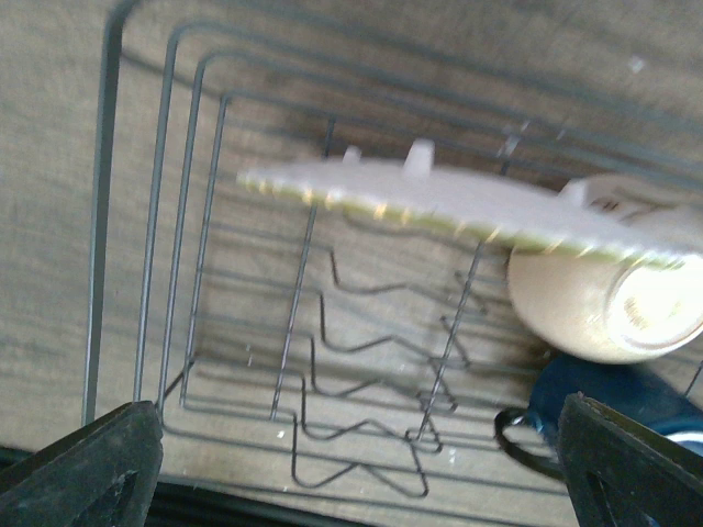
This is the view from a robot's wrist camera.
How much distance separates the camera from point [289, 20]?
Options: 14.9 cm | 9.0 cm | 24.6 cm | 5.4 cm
24.6 cm
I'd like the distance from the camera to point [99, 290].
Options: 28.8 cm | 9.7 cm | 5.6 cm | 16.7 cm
28.8 cm
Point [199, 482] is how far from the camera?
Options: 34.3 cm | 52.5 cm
34.3 cm
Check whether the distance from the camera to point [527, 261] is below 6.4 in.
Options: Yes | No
No
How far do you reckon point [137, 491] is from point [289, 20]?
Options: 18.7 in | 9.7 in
9.7 in
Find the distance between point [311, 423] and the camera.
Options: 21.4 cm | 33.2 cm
33.2 cm
